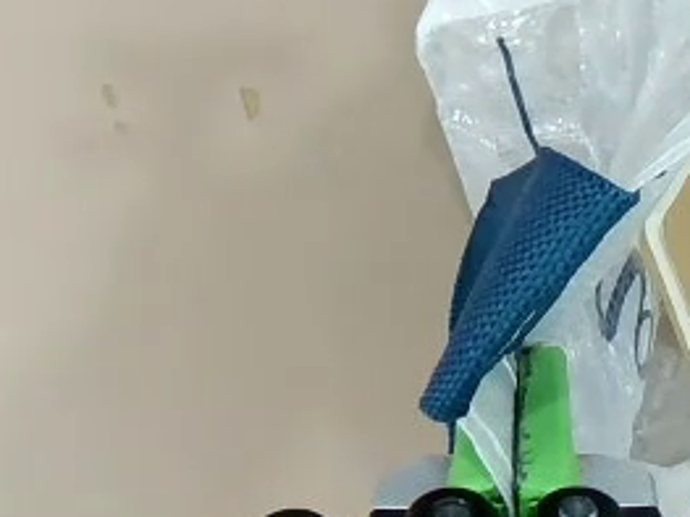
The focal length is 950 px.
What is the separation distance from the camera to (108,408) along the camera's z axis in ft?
1.323

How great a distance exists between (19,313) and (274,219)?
0.396 ft

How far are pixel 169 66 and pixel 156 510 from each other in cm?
18.9

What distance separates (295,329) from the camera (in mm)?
393

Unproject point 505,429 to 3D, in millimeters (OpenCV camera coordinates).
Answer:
(22, 24, 130)

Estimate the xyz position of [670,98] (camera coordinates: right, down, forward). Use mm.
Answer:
(44, -21, 122)

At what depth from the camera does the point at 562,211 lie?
0.128 metres

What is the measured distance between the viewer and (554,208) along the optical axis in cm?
12.8

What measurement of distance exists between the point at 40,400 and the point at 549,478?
1.086ft

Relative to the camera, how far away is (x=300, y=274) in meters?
0.390

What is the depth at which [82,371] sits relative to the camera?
401 mm

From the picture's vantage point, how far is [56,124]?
1.273 feet

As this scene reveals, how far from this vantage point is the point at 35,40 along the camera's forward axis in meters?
0.384

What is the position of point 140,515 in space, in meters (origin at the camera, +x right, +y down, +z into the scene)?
(-0.093, 0.114, 0.409)

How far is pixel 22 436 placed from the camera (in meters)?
0.408

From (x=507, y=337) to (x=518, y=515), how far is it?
0.089ft
